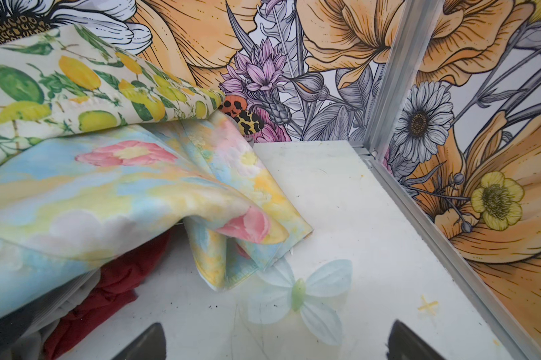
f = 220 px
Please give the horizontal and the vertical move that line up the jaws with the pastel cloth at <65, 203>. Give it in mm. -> left by 82 mm / up by 49 mm
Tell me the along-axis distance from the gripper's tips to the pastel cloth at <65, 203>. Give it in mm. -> approximately 19 mm
